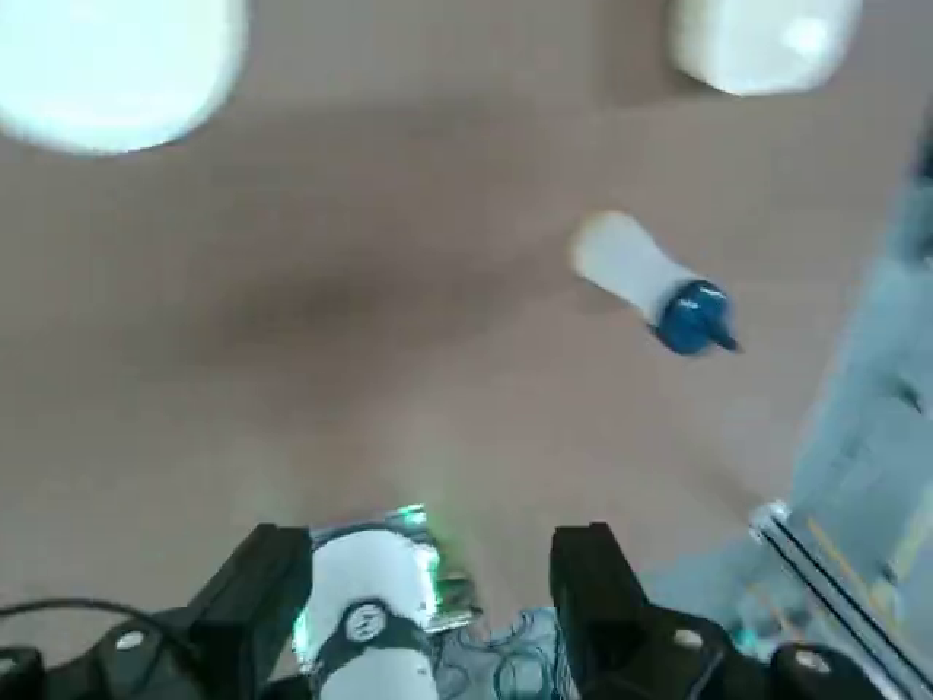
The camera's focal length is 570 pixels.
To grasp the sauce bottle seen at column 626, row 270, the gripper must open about 0.049 m.
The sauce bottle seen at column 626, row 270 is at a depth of 0.479 m.
